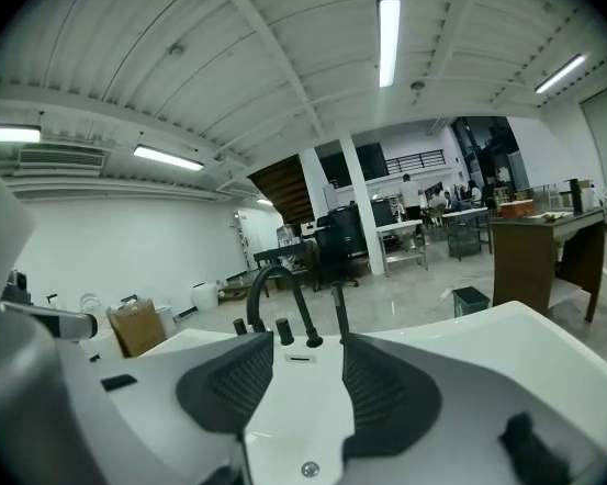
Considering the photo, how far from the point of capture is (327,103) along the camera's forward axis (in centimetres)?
229.7

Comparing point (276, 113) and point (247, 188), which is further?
point (247, 188)

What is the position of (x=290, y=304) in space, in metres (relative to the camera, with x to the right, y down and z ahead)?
(-0.211, 0.981, 2.510)

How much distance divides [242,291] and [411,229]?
3680 millimetres

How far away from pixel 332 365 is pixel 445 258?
11.076 ft

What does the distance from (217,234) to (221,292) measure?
170.5cm

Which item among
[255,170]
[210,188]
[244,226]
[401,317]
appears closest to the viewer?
[401,317]

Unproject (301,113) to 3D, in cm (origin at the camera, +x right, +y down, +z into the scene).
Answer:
(-4.6, -218.9, 244.3)

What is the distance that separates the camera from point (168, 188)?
2835 mm

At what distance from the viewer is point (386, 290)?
82.39 inches

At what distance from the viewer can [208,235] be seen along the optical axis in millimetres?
4118

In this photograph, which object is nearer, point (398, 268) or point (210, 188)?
point (398, 268)

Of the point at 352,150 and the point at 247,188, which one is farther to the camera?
the point at 247,188

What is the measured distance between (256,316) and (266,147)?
3698mm

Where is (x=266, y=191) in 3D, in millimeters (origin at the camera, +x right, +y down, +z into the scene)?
(-1026, -1412, 4446)

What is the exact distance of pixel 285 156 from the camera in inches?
132.51

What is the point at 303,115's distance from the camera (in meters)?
2.504

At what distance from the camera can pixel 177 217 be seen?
11.067ft

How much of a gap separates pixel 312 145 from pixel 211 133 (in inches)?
75.16

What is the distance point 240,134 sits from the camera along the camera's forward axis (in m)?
2.608

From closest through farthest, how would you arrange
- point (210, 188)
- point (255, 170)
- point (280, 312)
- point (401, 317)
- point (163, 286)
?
point (401, 317)
point (280, 312)
point (163, 286)
point (255, 170)
point (210, 188)

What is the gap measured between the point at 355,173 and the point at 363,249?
150.8 cm

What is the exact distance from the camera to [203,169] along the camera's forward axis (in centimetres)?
327.5
